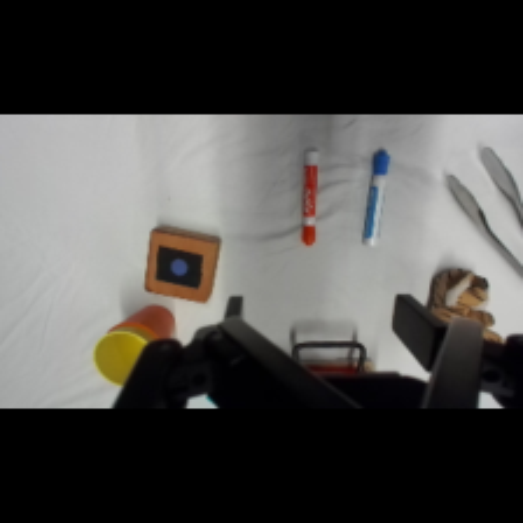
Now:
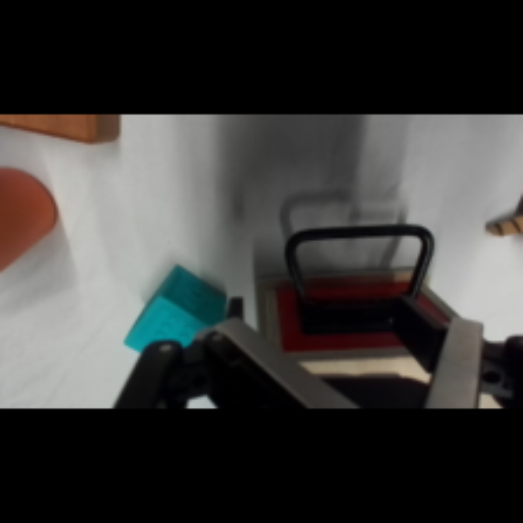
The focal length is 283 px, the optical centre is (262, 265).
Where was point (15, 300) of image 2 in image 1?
hidden
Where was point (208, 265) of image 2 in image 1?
hidden
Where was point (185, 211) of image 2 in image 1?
hidden
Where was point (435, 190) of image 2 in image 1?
[371, 323]
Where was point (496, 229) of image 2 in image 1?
hidden
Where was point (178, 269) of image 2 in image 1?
hidden
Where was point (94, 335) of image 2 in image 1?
hidden
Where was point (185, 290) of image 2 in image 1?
hidden
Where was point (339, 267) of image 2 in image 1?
[323, 361]
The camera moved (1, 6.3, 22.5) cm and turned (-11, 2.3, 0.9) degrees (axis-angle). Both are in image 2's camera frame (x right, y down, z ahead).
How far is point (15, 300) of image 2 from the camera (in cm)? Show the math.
Same point in image 1: hidden, so can't triangulate
Depth ≈ 26.3 cm
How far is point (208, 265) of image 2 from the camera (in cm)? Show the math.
Same point in image 1: hidden, so can't triangulate
Depth ≈ 25.4 cm
